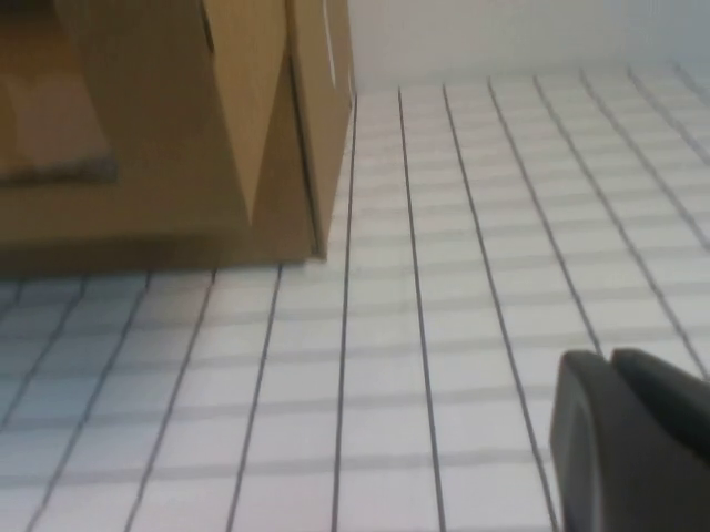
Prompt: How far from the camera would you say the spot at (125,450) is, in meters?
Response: Depth: 0.358 m.

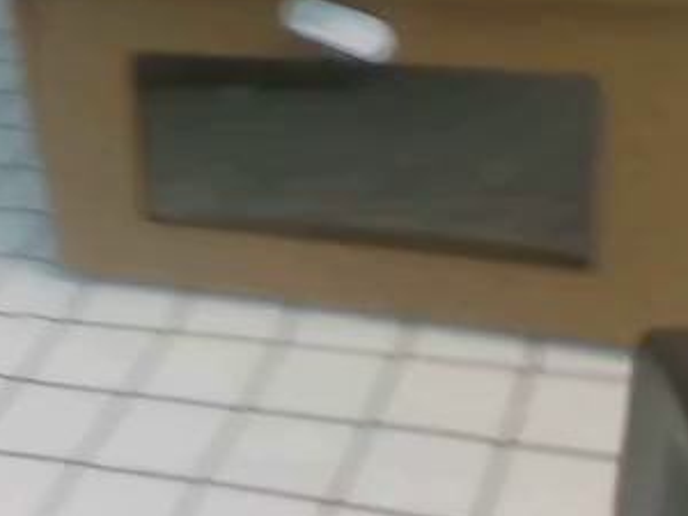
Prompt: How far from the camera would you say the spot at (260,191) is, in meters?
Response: Depth: 0.540 m.

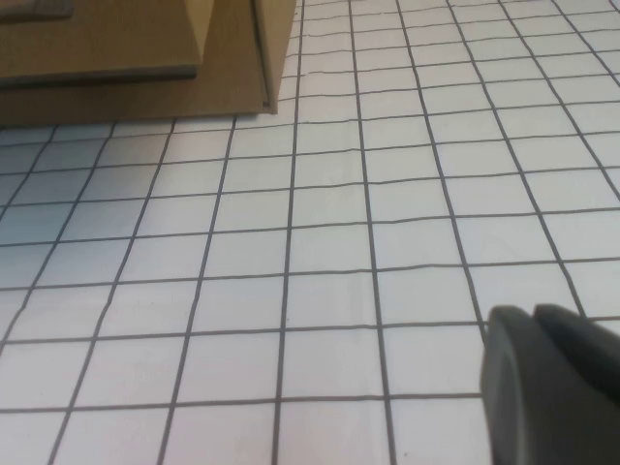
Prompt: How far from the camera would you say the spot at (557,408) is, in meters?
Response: Depth: 0.080 m.

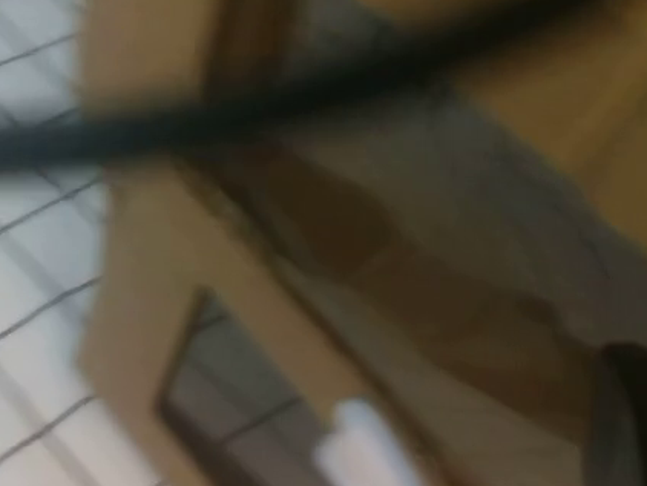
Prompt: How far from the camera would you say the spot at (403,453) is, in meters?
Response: Depth: 0.231 m.

